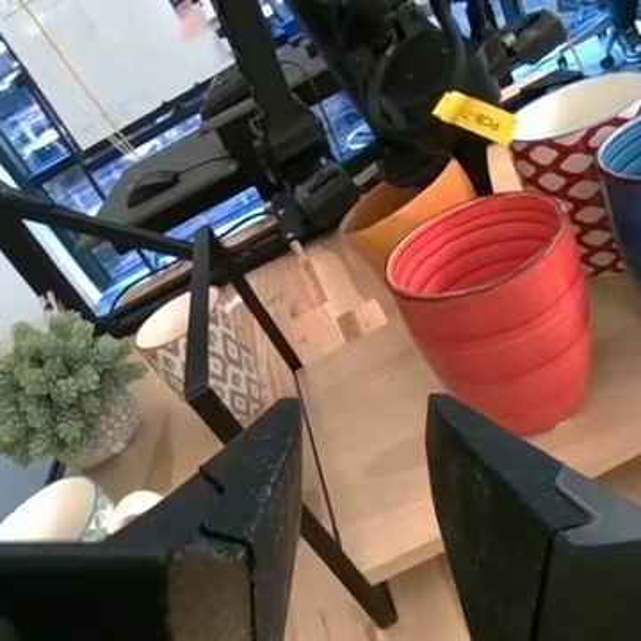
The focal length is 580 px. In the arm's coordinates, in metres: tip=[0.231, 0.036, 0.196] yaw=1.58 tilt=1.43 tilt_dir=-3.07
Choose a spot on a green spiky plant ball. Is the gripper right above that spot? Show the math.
Green spiky plant ball: at (63, 374)
Where the gripper would land: below the image
Offset right in the image: about -0.295 m
Offset up in the image: about 0.327 m
Image right, in the arm's axes = (cos(yaw), sin(yaw)) = (cos(1.58), sin(1.58)) = (-0.009, 1.000)
Image up, in the arm's axes = (-sin(yaw), cos(yaw)) = (-1.000, -0.009)
Move = offset right * image right + offset up * image up = -0.295 * (-0.009, 1.000) + 0.327 * (-1.000, -0.009) = (-0.324, -0.298) m
Goal = tip + move = (0.231, 0.036) + (-0.324, -0.298) = (-0.093, -0.262) m
Distance to move = sqrt((-0.324)^2 + (-0.298)^2) = 0.440 m
Lined up (within 0.02 m)? 0.440 >= 0.02, so no
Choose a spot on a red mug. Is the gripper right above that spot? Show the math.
Red mug: at (463, 264)
Where the gripper would land: below the image
Offset right in the image: about 0.040 m
Offset up in the image: about 0.203 m
Image right, in the arm's axes = (cos(yaw), sin(yaw)) = (cos(1.58), sin(1.58)) = (-0.009, 1.000)
Image up, in the arm's axes = (-sin(yaw), cos(yaw)) = (-1.000, -0.009)
Move = offset right * image right + offset up * image up = 0.040 * (-0.009, 1.000) + 0.203 * (-1.000, -0.009) = (-0.203, 0.038) m
Goal = tip + move = (0.231, 0.036) + (-0.203, 0.038) = (0.028, 0.074) m
Distance to move = sqrt((-0.203)^2 + 0.038^2) = 0.207 m
Lined up (within 0.02 m)? 0.207 >= 0.02, so no
